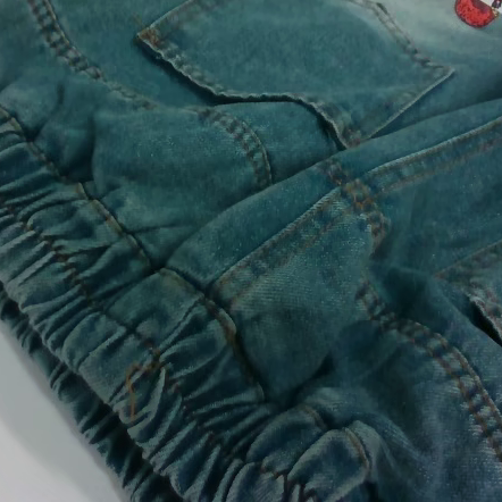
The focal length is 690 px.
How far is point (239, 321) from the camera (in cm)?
21.3
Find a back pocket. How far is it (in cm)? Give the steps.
Location: (269, 35)
Opposite edges: (187, 2), (413, 103)
Span in pixels = √((413 − 187)² + (103 − 2)²) = 248 px
True span ≈ 11.3 cm
Distance from the camera = focal length × true span ÷ span in pixels = 690 × 11.3 ÷ 248 = 31.4 cm
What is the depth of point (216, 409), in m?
0.20
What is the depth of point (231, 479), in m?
0.19
